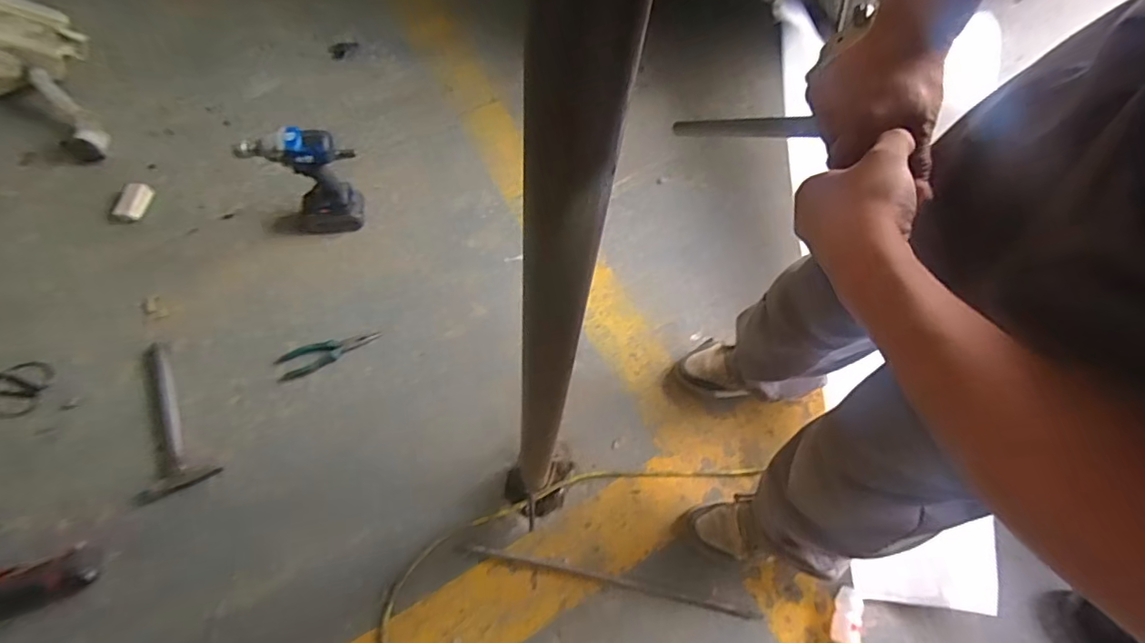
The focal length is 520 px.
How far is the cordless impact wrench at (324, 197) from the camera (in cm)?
104.0
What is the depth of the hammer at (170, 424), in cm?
96.2
